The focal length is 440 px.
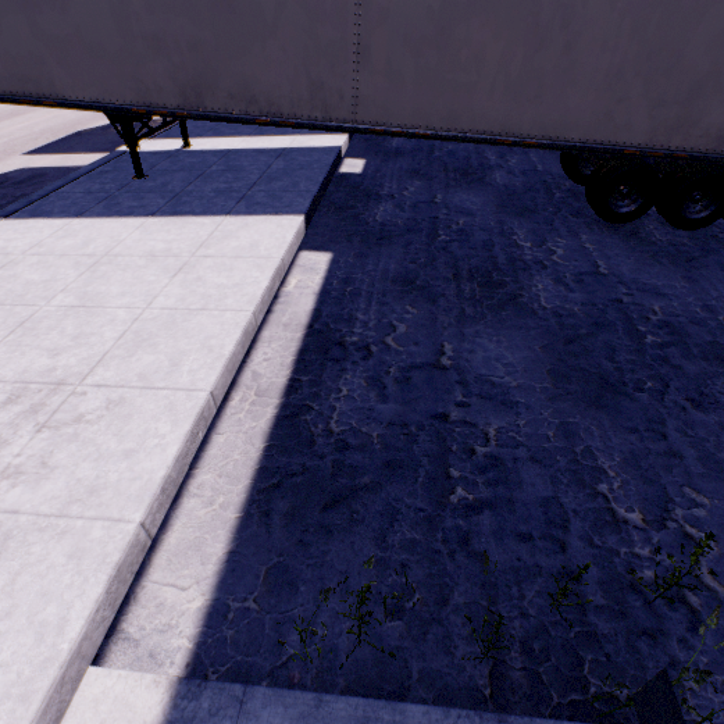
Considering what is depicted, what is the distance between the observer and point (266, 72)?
7.10m

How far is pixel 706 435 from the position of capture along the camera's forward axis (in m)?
4.31

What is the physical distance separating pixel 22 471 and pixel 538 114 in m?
8.09

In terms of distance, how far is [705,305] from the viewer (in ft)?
20.0

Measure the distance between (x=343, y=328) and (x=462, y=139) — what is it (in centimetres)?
428

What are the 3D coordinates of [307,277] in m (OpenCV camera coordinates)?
(-0.79, -1.24, 6.44)

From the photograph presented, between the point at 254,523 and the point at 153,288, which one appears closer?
the point at 254,523

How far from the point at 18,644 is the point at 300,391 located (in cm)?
279

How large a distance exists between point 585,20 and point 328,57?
380cm

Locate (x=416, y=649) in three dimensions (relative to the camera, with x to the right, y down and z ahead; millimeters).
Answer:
(350, 1847, 2915)

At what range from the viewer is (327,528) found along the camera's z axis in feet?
11.6

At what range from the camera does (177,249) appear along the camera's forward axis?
616 centimetres

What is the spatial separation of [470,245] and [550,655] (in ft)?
19.3

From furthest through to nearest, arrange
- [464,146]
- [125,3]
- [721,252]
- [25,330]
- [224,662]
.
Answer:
[464,146] → [721,252] → [125,3] → [25,330] → [224,662]

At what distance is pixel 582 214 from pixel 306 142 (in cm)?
627

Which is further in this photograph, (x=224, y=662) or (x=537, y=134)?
(x=537, y=134)

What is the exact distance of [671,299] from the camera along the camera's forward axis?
6.18 meters

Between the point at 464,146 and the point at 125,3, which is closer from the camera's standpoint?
the point at 125,3

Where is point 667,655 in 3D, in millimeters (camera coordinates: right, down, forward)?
(1979, 1893, 2908)

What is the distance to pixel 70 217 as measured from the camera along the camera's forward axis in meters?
7.26

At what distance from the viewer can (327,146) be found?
32.4ft

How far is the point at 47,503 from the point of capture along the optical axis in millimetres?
3149

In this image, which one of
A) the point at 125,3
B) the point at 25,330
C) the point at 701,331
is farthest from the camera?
the point at 125,3
